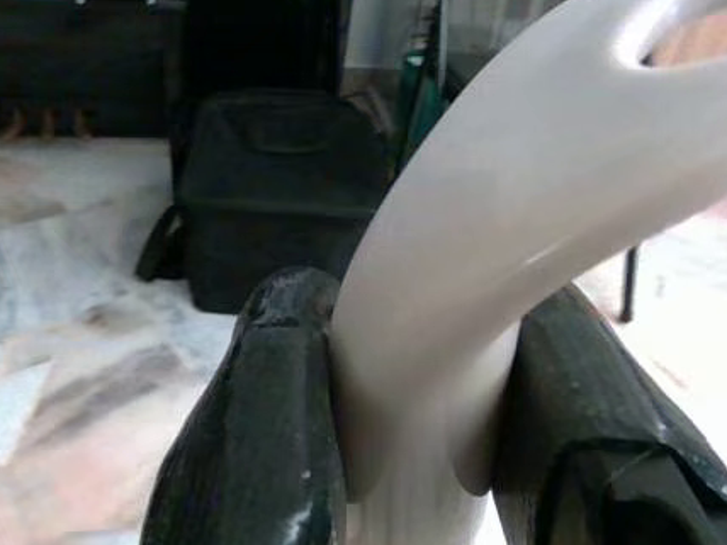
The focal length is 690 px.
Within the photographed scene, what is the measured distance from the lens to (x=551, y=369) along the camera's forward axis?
66 millimetres

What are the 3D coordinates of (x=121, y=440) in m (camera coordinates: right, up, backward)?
(-0.352, -0.245, -0.967)

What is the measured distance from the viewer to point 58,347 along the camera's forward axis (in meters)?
1.096

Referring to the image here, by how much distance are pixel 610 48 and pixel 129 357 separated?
1.121 meters

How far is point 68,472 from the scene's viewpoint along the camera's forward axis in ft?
2.998

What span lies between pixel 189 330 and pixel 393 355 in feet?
3.761

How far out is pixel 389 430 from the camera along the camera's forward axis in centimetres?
7.0

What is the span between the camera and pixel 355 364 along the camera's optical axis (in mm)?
69

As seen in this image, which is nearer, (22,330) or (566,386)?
(566,386)

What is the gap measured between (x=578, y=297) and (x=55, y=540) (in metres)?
0.933

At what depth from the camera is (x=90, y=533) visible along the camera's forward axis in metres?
0.848

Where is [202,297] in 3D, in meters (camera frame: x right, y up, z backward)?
(-0.283, -0.045, -1.195)

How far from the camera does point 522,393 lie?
69 millimetres

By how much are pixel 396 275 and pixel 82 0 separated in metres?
1.263

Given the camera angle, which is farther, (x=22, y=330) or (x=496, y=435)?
(x=22, y=330)

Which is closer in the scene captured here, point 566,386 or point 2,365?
point 566,386

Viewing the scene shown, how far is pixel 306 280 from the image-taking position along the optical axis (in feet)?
0.282

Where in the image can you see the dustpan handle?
[529,145]
